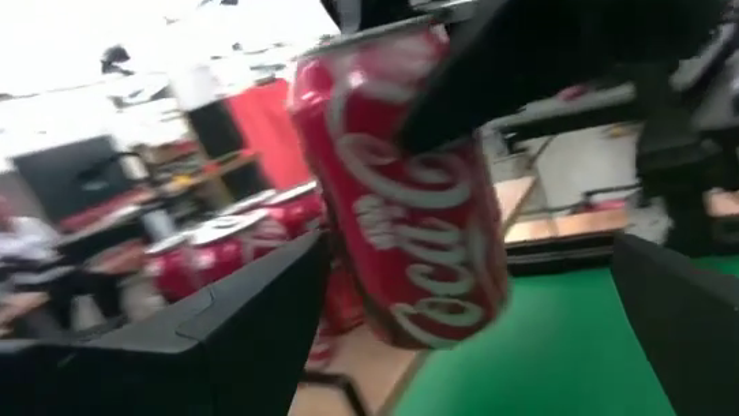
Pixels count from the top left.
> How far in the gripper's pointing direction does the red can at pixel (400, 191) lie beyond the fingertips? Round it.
4 cm
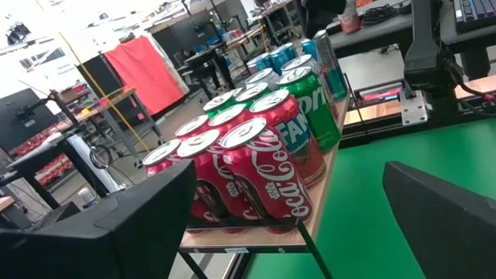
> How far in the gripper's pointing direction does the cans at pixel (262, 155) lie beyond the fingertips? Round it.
15 cm
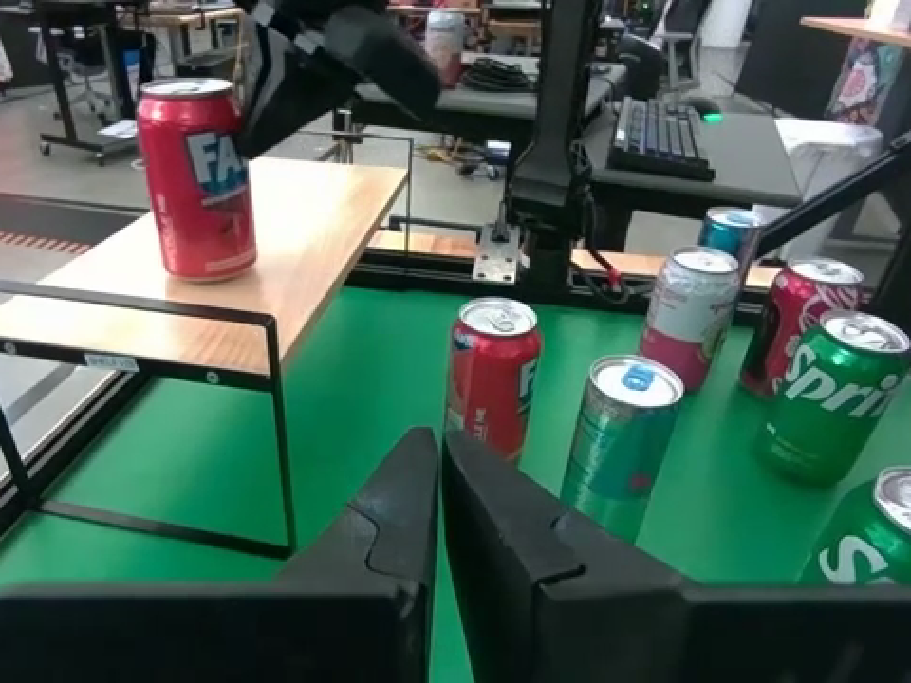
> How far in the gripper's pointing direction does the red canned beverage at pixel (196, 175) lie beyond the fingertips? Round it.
29 cm
